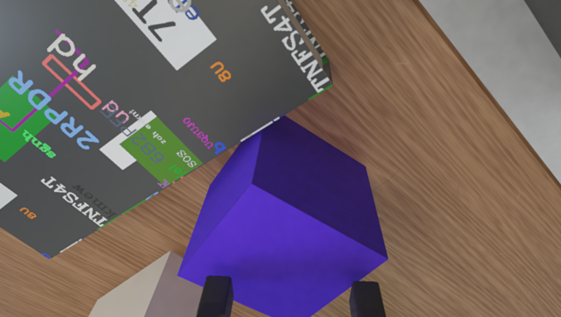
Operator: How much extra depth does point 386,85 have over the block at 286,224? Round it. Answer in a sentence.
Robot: The camera's distance to point 386,85 is greater than its distance to the block at 286,224 by 0.03 m.
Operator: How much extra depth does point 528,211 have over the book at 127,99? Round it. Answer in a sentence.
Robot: The camera's distance to point 528,211 is greater than its distance to the book at 127,99 by 0.06 m.
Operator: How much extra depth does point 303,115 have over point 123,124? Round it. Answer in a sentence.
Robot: The camera's distance to point 303,115 is greater than its distance to point 123,124 by 0.03 m.
